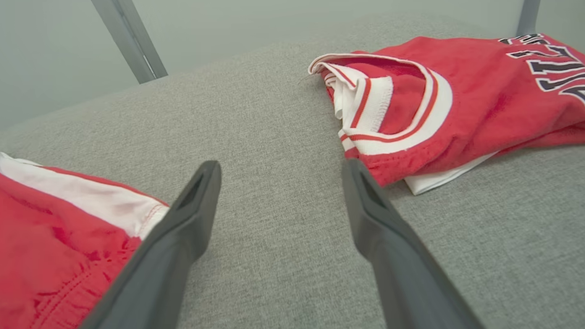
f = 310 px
1. Estimate depth: the spot at 159,166. Report lengths in centimeters. Answer in JSON.
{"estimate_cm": 24.5}
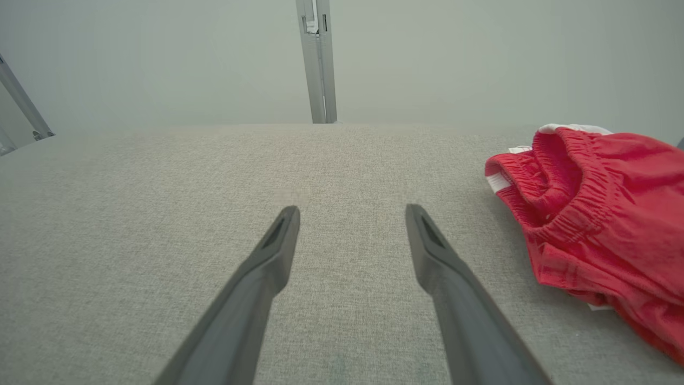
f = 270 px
2. Estimate depth: the spot at 636,229. Report lengths in centimeters. Answer in JSON.
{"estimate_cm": 12.9}
